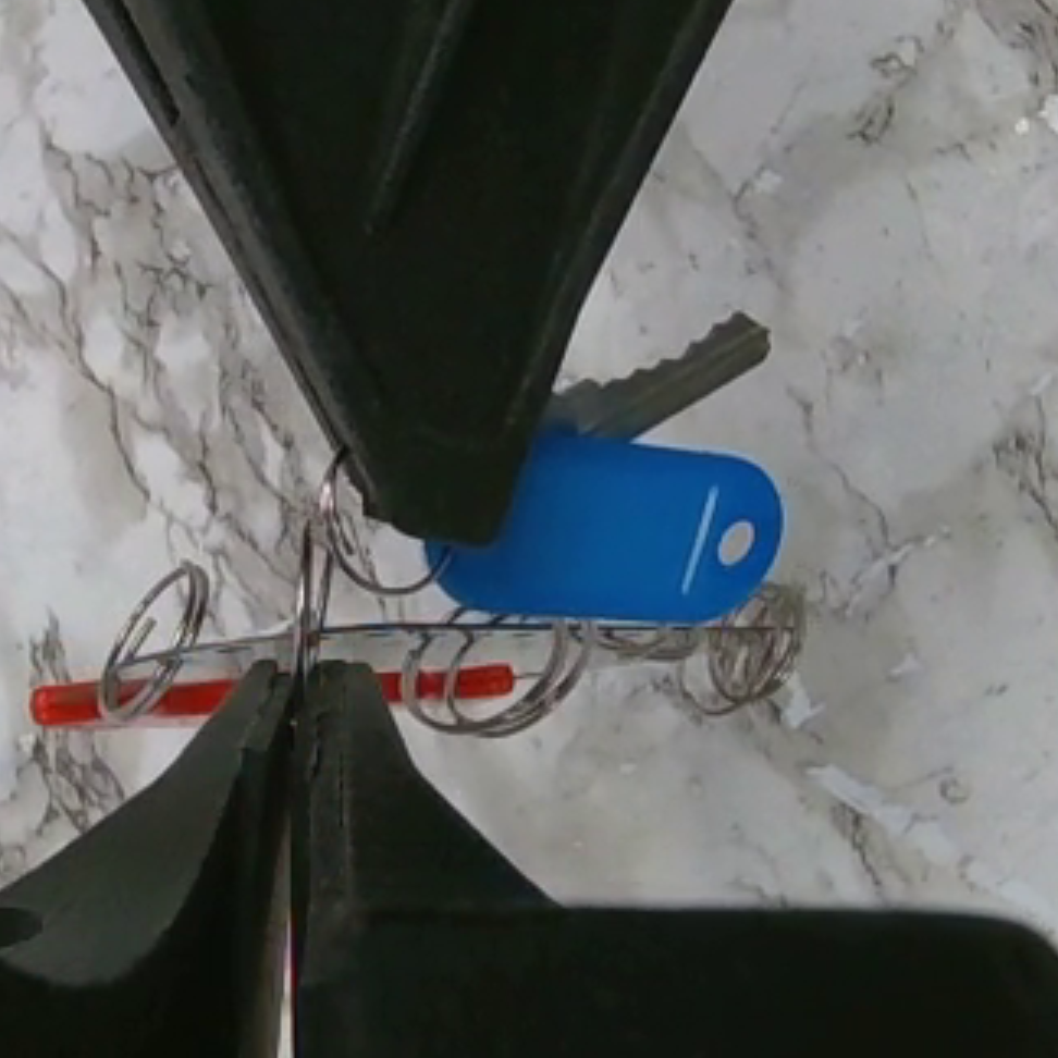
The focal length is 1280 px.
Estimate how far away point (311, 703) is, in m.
0.128
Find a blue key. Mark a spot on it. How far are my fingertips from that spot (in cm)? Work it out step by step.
Where the fingertips would meet: pixel (305, 692), depth ≈ 14.9 cm
Blue key: pixel (628, 533), depth ≈ 14.7 cm
Ahead = object depth − fingertip depth = 14.7 − 14.9 = -0.2 cm
Right of the fingertips ≈ 3.7 cm
Down from the fingertips ≈ -1.8 cm
Distance = √(ahead² + right² + down²) = √((-0.2)² + 3.7² + (-1.8)²) = 4.1 cm
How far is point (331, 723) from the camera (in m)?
0.120
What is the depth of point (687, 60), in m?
0.118
